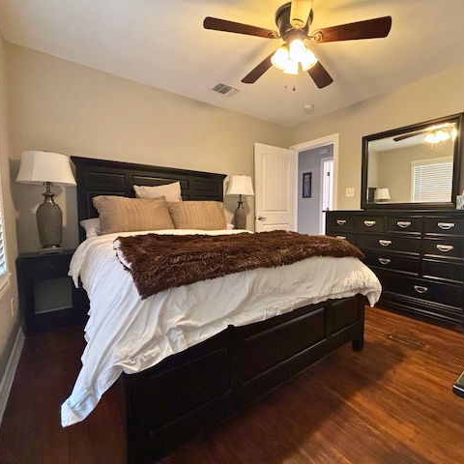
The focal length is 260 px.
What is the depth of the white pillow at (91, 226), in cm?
245.7
